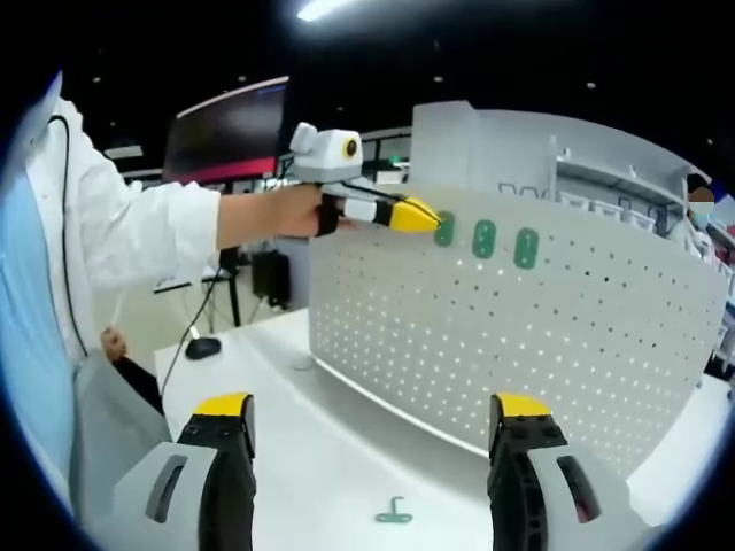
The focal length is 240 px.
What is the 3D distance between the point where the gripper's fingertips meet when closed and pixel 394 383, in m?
0.281

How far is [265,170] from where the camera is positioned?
60.7cm

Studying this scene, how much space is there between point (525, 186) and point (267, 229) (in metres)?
2.685

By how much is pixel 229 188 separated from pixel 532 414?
0.987 m

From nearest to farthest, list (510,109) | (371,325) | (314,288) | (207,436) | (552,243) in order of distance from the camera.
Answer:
(207,436), (552,243), (371,325), (314,288), (510,109)

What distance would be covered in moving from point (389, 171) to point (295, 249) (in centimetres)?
210.1

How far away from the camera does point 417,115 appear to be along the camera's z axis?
246.9cm

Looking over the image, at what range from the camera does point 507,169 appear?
2138mm

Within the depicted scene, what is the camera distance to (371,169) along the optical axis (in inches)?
149.49

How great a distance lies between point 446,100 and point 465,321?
10.103ft

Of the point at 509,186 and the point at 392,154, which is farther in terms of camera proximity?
the point at 392,154

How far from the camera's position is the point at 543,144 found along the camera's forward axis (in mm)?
1795

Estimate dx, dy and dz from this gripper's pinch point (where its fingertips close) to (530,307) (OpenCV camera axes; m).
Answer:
(0.166, -0.030, 0.104)

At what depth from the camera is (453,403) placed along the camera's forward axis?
0.317 meters

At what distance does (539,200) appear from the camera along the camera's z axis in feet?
0.668

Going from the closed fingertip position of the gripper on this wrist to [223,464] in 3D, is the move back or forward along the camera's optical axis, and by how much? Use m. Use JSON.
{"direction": "back", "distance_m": 0.078}

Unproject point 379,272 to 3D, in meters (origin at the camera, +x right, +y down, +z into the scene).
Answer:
(0.011, -0.017, 0.363)

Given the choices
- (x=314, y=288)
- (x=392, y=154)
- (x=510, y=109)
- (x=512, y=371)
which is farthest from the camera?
(x=392, y=154)

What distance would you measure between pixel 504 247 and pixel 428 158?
2.768 metres

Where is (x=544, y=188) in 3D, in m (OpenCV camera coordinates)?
(1.812, -1.002, 1.933)

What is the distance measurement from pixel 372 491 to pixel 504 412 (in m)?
0.274

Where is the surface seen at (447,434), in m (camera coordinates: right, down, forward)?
(0.124, 0.247, 0.331)

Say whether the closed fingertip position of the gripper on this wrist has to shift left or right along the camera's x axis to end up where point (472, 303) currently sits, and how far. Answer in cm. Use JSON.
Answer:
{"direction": "right", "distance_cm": 11.1}

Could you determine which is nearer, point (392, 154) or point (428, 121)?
point (428, 121)

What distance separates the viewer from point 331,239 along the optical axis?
0.418 m

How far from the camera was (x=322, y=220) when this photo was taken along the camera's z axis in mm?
297

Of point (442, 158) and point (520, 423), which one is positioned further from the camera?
point (442, 158)
